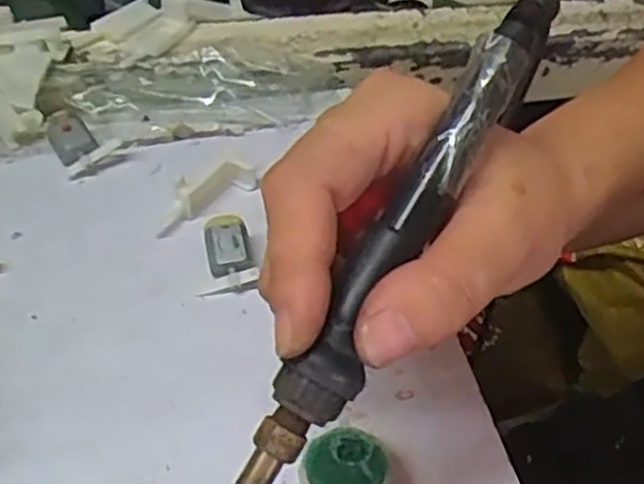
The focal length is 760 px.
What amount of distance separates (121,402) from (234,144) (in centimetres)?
16.8

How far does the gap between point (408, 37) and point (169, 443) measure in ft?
0.937

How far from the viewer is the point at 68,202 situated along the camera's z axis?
0.378 metres

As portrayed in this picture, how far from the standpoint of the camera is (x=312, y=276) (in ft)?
0.612

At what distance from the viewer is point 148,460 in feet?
0.935

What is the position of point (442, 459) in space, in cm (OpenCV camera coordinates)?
(4.7, 8.5, 28.8)

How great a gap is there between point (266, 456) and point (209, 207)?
0.204 metres

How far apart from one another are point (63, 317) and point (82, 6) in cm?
24.6

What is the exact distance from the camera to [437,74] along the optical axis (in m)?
0.466

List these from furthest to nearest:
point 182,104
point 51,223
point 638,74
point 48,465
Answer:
point 182,104 > point 51,223 > point 638,74 > point 48,465

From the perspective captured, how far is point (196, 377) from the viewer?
0.309 m

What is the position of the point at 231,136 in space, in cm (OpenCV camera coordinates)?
(-4.8, -5.6, 41.7)

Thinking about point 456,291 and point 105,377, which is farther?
point 105,377

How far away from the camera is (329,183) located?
0.634 ft

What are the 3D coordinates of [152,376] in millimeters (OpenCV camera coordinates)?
(-69, 55, 310)

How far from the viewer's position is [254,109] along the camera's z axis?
0.420 m

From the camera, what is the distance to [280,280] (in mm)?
187

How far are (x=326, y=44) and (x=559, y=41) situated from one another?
147 mm

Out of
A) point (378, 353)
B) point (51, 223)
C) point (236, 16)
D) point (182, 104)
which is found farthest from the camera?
point (236, 16)

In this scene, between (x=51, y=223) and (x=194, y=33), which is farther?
(x=194, y=33)

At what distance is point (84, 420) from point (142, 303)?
0.062 m

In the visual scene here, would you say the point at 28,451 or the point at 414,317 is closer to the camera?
the point at 414,317

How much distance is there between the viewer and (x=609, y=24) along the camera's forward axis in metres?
0.486
